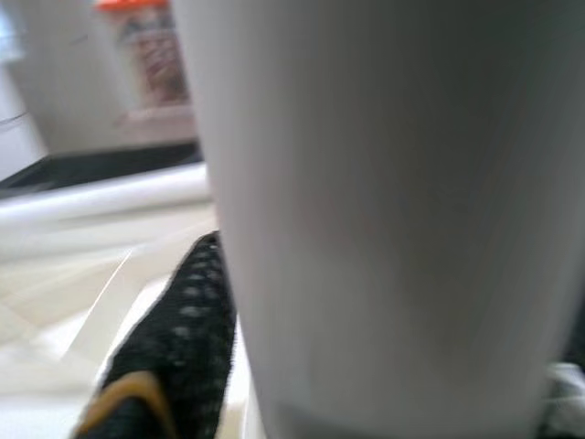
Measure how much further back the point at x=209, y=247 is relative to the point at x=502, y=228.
Around 0.04 m deeper.

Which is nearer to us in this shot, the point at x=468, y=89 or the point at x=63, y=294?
The point at x=468, y=89 is closer to the camera.

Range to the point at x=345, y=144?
That's 0.04 m.

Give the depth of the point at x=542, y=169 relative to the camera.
It's roughly 0.05 m from the lens.

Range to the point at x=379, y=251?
About 0.05 m.

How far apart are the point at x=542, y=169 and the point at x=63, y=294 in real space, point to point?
About 0.34 m.

